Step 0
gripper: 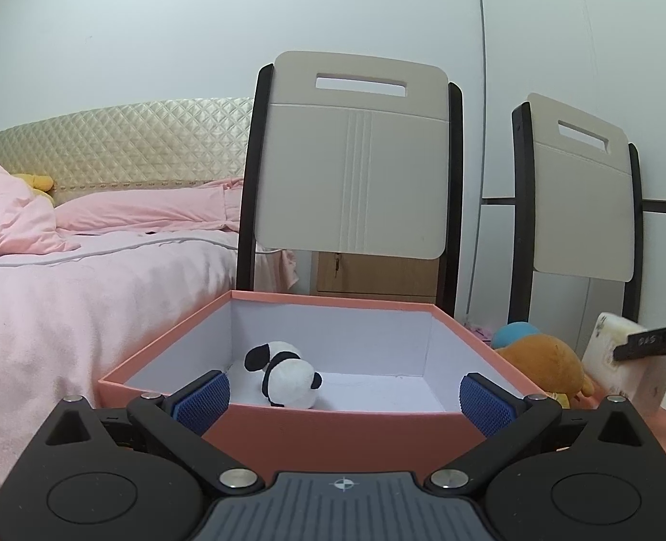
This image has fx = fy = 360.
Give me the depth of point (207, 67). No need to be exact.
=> roughly 122 cm
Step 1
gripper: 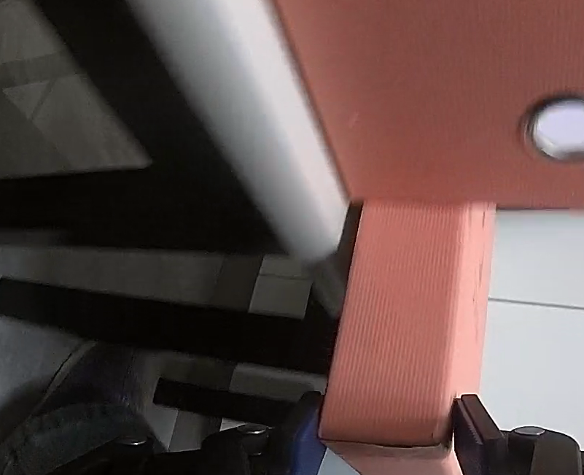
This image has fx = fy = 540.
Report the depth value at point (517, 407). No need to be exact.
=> roughly 58 cm
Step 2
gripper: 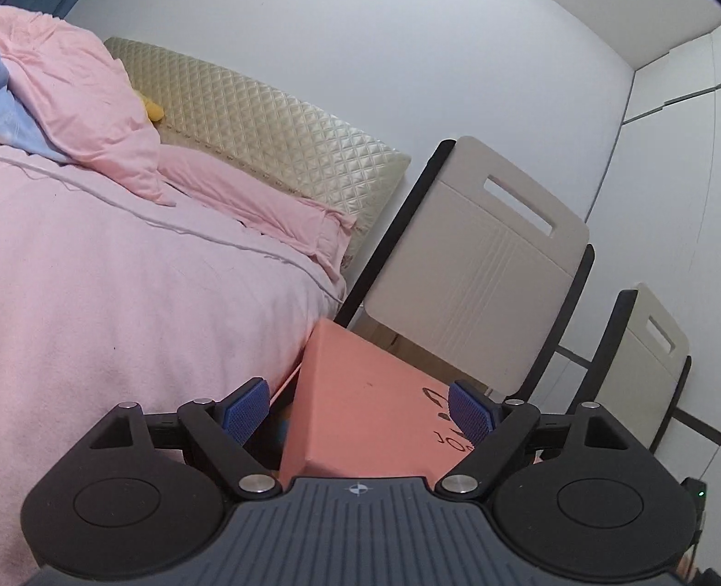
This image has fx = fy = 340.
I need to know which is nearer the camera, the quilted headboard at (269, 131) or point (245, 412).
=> point (245, 412)
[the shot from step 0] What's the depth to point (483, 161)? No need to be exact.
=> roughly 136 cm
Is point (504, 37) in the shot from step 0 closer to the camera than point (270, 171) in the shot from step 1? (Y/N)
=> N
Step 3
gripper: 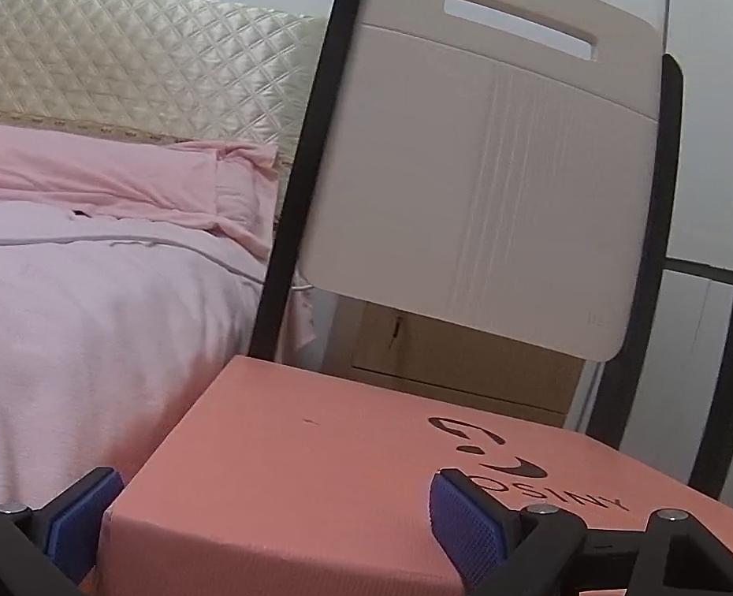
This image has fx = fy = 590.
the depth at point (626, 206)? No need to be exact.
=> roughly 48 cm
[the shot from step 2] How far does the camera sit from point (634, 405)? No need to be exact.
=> roughly 50 cm
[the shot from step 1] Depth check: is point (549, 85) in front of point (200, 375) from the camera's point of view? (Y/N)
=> Y
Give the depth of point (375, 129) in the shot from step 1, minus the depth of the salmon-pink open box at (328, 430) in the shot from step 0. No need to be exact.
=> -4 cm
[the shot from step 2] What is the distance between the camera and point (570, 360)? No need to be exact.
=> roughly 104 cm
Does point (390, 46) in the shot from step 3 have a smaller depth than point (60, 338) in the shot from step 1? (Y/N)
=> Y
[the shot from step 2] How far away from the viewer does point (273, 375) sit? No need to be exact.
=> roughly 24 cm
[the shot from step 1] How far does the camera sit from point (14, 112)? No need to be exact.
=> roughly 51 cm
